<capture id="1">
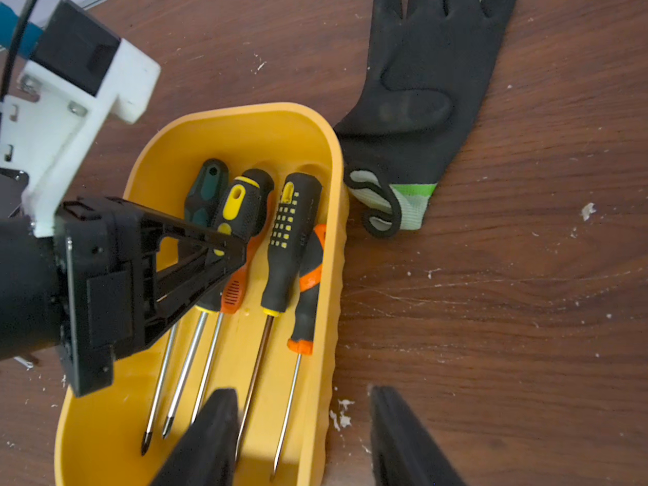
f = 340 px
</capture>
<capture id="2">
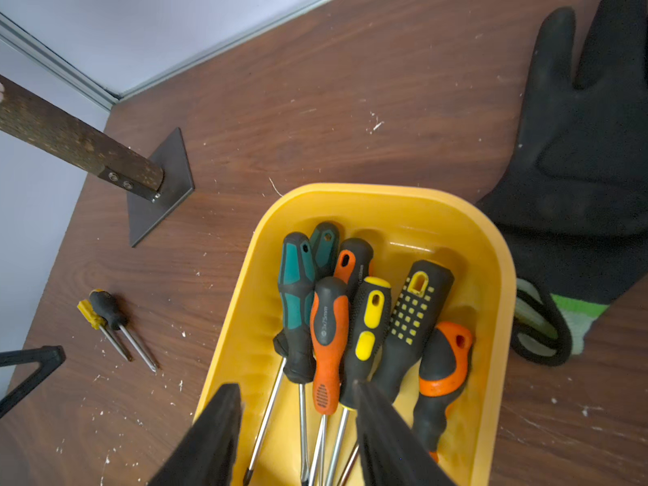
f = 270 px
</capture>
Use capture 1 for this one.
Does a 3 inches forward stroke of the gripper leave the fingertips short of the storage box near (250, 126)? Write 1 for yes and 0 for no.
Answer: 1
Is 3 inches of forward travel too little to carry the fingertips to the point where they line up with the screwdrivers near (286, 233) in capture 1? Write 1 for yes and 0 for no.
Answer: 1
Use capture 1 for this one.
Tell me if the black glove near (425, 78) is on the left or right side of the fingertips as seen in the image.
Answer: right
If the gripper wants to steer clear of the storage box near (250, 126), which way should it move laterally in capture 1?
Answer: right
